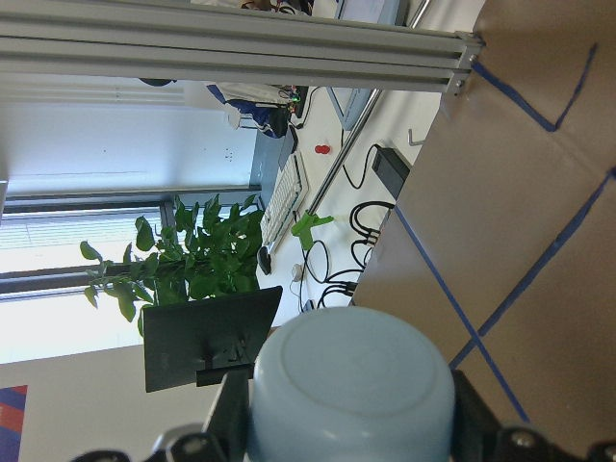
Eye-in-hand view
Input: What's the camera's distance to the spot at pixel [582, 336] (inches)? A rough figure will do. Just the number.
Output: 17
Input: Which one is closer up, the spot at pixel [590, 285] or the spot at pixel [396, 104]?
Output: spot at pixel [590, 285]
Input: i need the depth for the spot at pixel [248, 340]
Answer in inches. A rough figure will do. Just the number.
Output: 47
Input: Is the camera more than 9.8 in away from the spot at pixel [466, 310]? Reply YES or NO.
Output: YES
Input: the depth at the spot at pixel [345, 77] (inches)? A rough figure will do. Just the number.
Output: 19
